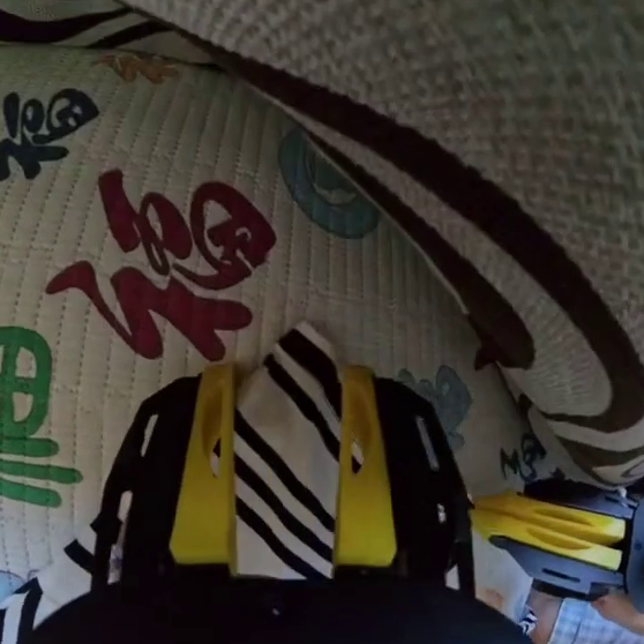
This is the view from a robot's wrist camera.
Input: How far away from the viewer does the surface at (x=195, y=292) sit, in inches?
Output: about 5.0 in
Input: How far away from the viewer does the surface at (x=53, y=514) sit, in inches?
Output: about 3.2 in
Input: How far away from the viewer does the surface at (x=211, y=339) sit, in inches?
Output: about 4.9 in
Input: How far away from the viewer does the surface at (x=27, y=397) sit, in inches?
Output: about 3.4 in
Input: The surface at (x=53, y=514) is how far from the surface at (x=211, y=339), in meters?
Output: about 0.096 m
